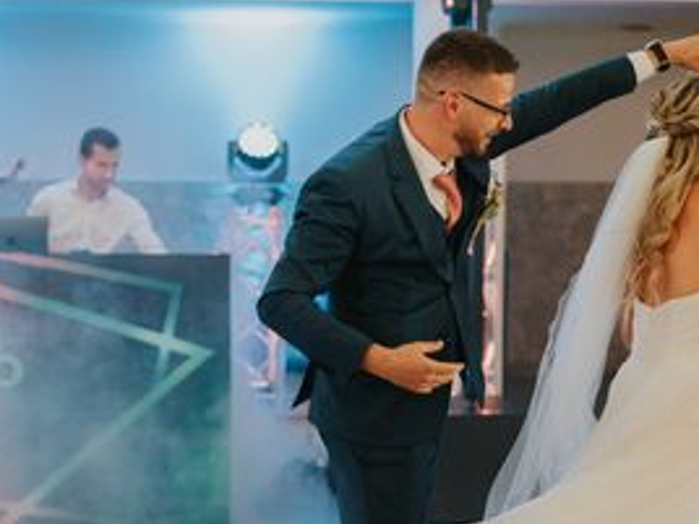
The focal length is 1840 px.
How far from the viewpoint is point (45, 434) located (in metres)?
7.40

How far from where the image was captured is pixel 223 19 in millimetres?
11894

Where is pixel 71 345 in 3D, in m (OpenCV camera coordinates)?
(-1.12, 0.34, 7.39)

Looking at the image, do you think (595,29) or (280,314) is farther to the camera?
(595,29)

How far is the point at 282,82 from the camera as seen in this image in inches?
474

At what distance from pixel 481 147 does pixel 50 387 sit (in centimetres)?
376

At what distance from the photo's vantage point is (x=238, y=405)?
1125 cm

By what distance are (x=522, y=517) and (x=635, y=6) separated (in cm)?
661

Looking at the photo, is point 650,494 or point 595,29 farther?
point 595,29

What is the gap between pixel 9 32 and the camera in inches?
472

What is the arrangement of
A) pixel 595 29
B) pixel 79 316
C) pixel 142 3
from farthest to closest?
pixel 595 29
pixel 142 3
pixel 79 316

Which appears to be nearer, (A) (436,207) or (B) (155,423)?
(A) (436,207)

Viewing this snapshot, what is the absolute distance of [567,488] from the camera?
398cm

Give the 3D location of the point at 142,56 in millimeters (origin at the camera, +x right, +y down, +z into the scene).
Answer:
(-1350, -1337, 12073)

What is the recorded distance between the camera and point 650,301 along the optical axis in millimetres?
4010

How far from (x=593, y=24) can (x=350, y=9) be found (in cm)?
248

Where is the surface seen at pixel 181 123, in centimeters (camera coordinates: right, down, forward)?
(-110, -90, 1210)

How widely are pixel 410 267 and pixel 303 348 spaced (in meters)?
0.31

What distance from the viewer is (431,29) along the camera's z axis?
9745 mm

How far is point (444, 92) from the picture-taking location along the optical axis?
3.91 metres

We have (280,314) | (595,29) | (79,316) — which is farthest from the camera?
(595,29)

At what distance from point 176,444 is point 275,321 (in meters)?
3.72

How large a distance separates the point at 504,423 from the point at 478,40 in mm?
3974
